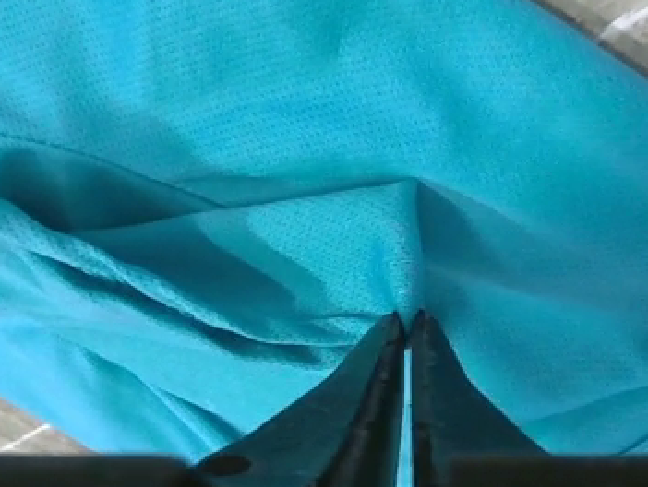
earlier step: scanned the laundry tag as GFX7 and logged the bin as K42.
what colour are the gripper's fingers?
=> they're dark, close to black.
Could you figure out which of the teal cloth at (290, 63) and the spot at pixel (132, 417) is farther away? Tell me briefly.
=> Looks like the spot at pixel (132, 417).
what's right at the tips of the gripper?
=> a fold of the fabric
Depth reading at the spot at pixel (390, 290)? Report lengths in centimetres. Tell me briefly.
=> Close to 16.7 cm.
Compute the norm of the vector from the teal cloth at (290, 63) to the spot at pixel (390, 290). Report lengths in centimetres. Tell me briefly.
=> Straight line: 5.5 cm.
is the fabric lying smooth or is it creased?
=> it's creased, with several folds bunched up in it.
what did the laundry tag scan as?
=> GFX7
